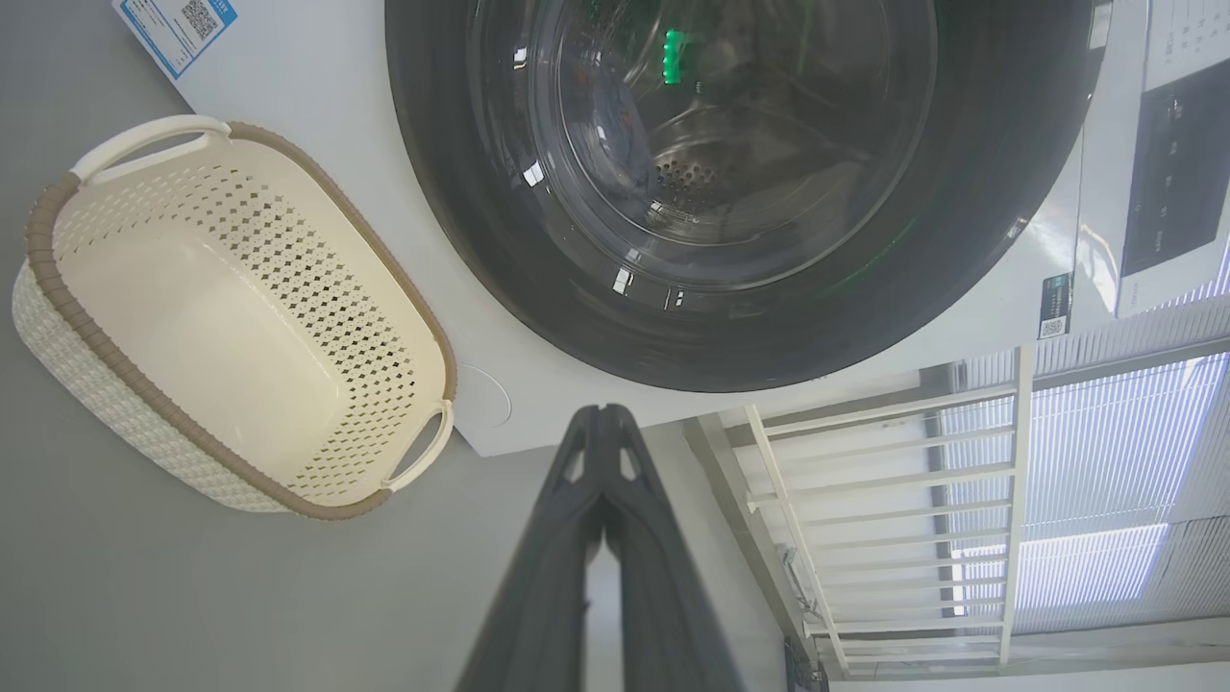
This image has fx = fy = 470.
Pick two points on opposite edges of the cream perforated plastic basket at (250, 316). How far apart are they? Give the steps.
Physical size ≈ 23.1 cm
Edge pixels: (118, 432), (361, 219)
Size in pixels = √((361 - 118)² + (432 - 219)²) = 323 px
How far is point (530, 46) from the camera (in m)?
0.339
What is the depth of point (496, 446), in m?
0.611
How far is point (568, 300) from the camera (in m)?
0.411
